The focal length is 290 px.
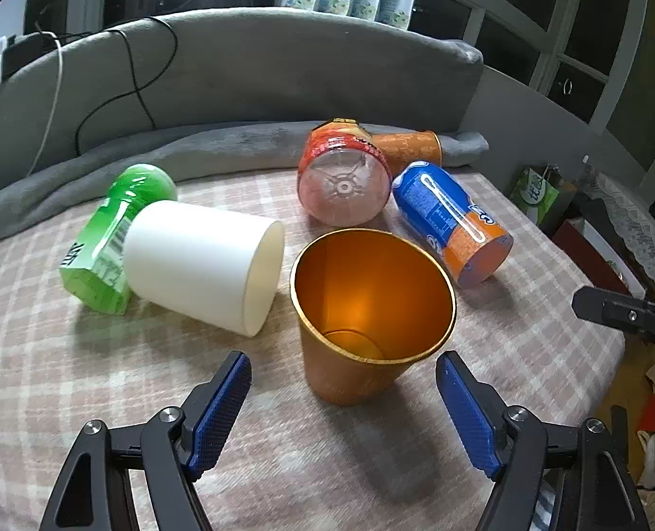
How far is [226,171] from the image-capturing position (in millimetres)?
317

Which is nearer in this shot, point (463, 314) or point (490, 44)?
point (463, 314)

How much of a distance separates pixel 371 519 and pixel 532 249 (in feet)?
1.148

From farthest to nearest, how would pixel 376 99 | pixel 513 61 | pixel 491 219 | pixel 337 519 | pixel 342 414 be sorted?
pixel 513 61 > pixel 376 99 > pixel 491 219 > pixel 342 414 > pixel 337 519

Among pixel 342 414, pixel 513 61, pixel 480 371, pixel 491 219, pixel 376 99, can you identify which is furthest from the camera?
pixel 513 61

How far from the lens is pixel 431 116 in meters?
0.418

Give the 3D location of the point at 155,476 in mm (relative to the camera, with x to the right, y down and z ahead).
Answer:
(-42, 49, 47)

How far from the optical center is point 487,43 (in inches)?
40.19

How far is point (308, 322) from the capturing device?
103 mm

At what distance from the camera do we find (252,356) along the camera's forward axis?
17.9cm

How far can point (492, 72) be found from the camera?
1.233ft

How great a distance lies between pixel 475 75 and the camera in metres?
0.371

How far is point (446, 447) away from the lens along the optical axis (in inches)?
5.78

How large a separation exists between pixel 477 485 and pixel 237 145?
1.249 ft

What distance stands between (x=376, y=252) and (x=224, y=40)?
30.1 cm

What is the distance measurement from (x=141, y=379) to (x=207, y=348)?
0.052 m

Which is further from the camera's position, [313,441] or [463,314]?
[463,314]

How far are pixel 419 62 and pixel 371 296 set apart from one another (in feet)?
1.218

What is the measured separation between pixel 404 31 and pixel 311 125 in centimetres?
20.2

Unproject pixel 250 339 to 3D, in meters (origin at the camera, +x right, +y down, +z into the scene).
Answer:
(-0.052, 0.049, 0.188)

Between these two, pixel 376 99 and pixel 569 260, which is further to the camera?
pixel 376 99

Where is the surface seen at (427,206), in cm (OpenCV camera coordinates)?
(8.9, -5.4, 25.0)

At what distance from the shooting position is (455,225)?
0.740ft
